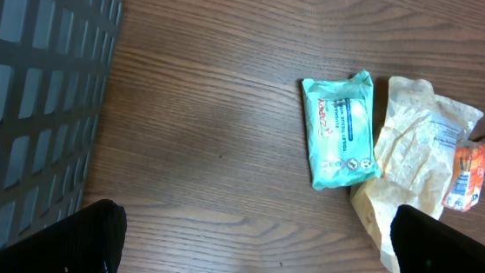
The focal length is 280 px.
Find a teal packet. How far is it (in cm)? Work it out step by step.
Position in the image: (338, 99)
Edge pixels: (337, 81), (347, 185)
Span in the image = √((347 - 337)² + (185 - 81)²) = 104 px
Real span ≈ 12.0 cm
Distance = focal length · real span / span in the image = 280 · 12.0 / 104 = 32.3 cm
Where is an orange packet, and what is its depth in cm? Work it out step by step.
Position in the image: (469, 159)
Edge pixels: (458, 209), (475, 143)
Span in the image = √((475 - 458)² + (209 - 143)²) = 68 px
Real span ≈ 7.8 cm
Distance = focal length · real span / span in the image = 280 · 7.8 / 68 = 32.1 cm
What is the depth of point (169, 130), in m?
0.31
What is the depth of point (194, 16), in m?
0.31
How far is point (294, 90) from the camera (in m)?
0.33
